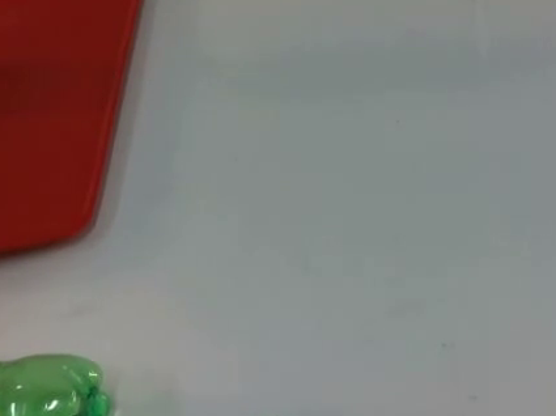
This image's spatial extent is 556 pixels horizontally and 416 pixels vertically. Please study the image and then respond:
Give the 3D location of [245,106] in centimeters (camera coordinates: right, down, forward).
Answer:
(-2.5, -7.7, 61.4)

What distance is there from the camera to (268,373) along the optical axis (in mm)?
449

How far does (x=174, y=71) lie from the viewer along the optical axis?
651 millimetres

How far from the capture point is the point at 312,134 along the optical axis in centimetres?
58.6

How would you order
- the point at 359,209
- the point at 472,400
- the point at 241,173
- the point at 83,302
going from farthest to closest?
the point at 241,173, the point at 359,209, the point at 83,302, the point at 472,400

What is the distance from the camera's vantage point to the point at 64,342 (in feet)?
1.566

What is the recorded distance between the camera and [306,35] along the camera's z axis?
669mm

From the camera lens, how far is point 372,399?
43.1cm

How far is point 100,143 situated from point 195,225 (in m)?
0.104

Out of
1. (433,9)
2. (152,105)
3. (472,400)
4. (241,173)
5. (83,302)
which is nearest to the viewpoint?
(472,400)

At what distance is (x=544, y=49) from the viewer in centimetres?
63.1

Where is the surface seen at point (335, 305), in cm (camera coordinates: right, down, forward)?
(3.5, 5.9, 47.7)

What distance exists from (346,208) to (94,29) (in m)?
0.298

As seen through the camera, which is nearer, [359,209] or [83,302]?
[83,302]

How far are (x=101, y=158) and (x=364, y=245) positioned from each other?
0.644 feet

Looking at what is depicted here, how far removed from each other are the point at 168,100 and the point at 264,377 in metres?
0.265

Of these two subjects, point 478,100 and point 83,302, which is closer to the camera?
point 83,302

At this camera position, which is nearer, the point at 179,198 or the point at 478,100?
the point at 179,198

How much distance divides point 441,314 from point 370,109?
19.3cm

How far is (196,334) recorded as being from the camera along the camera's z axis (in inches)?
18.57

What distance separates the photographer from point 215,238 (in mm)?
523

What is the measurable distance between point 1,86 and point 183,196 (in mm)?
200

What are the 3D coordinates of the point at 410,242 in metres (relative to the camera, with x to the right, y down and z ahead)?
(0.085, 0.022, 0.506)
